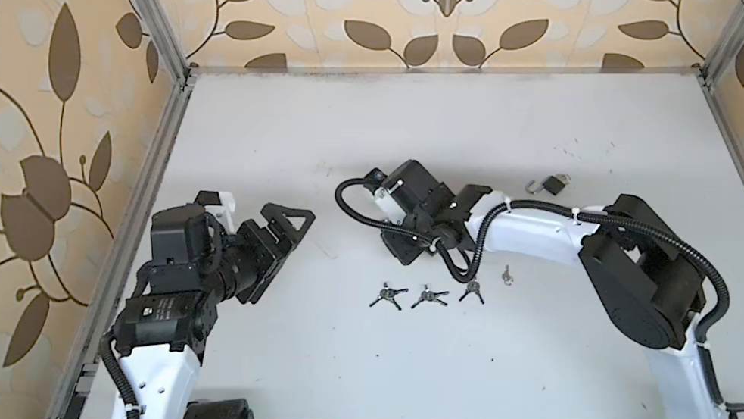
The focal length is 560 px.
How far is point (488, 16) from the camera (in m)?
1.151
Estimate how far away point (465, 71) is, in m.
1.264
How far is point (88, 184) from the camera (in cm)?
94.7
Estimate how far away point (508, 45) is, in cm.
122.0
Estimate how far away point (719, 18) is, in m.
1.156
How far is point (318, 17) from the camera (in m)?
1.152
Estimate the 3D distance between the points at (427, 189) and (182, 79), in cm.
75.6
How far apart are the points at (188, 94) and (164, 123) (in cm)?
8.2
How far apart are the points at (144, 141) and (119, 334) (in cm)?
71.7
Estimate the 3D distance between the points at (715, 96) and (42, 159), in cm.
130.1
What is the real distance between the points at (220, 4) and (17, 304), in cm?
63.6
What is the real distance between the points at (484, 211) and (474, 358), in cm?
30.4
